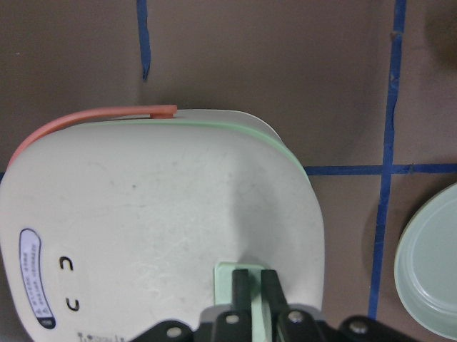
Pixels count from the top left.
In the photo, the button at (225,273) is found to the left of the gripper.
